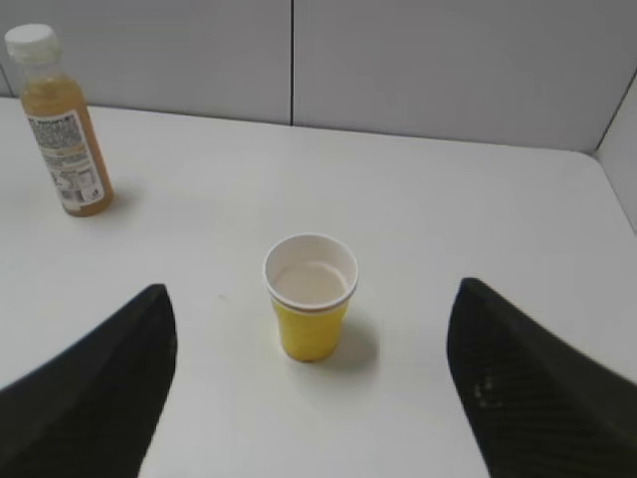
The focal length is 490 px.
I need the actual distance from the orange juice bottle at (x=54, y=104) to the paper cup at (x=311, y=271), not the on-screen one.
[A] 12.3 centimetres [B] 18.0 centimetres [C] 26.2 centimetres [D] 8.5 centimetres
C
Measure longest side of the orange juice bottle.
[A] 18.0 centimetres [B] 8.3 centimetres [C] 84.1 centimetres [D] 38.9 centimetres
A
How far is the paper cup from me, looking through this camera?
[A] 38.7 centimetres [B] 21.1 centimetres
A
